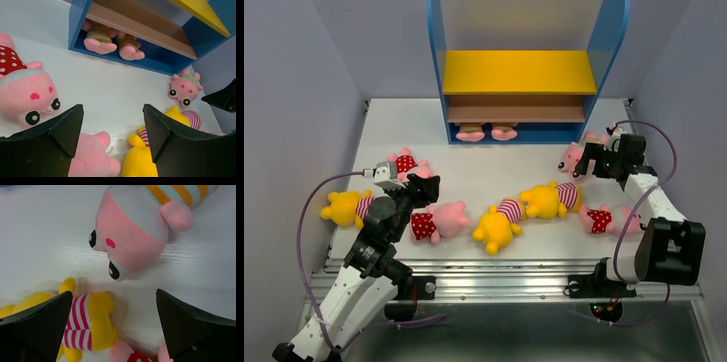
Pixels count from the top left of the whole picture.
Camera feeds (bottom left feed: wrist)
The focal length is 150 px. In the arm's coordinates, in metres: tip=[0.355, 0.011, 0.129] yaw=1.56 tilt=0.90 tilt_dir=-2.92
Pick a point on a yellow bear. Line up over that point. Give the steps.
Yellow bear: at (88, 324)
Going straight down, the gripper lands at: (132, 285)
Offset right in the picture ≈ -0.044 m
Offset up in the picture ≈ -0.045 m
Picture right, in the arm's axes = (cos(yaw), sin(yaw)) = (cos(1.56), sin(1.56)) = (0.011, 1.000)
Picture up, in the arm's axes = (-sin(yaw), cos(yaw)) = (-1.000, 0.011)
Move = offset right × picture right + offset up × picture up = -0.044 × (0.011, 1.000) + (-0.045) × (-1.000, 0.011) = (0.045, -0.044) m
Target = tip + move = (0.355, 0.011) + (0.045, -0.044) = (0.400, -0.033) m
Length of the move = √(0.045² + (-0.044)²) = 0.063 m
Lined up already (within 0.02 m)? 0.063 ≥ 0.02, so no
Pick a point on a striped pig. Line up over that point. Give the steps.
Striped pig: at (129, 240)
Going straight down, the gripper lands at: (132, 285)
Offset right in the picture ≈ 0.014 m (measured parallel to the ground, though from here the point appears left of the landing spot)
Offset up in the picture ≈ 0.057 m
Picture right, in the arm's axes = (cos(yaw), sin(yaw)) = (cos(1.56), sin(1.56)) = (0.011, 1.000)
Picture up, in the arm's axes = (-sin(yaw), cos(yaw)) = (-1.000, 0.011)
Move = offset right × picture right + offset up × picture up = 0.014 × (0.011, 1.000) + 0.057 × (-1.000, 0.011) = (-0.057, 0.015) m
Target = tip + move = (0.355, 0.011) + (-0.057, 0.015) = (0.298, 0.026) m
Length of the move = √((-0.057)² + 0.015²) = 0.059 m
Lined up already (within 0.02 m)? 0.059 ≥ 0.02, so no
